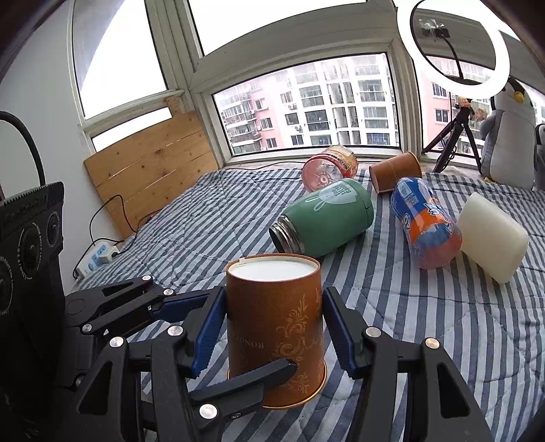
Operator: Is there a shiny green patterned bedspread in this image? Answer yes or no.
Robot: No.
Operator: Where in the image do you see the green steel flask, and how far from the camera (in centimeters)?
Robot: (327, 218), 22.5 centimetres
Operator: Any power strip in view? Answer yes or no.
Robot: Yes.
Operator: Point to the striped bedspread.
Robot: (426, 306)
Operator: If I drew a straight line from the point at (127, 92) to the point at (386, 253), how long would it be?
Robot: 86.9 centimetres.
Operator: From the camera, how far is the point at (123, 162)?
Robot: 48.3 centimetres.
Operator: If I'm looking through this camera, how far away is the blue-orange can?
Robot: 17.0 centimetres.
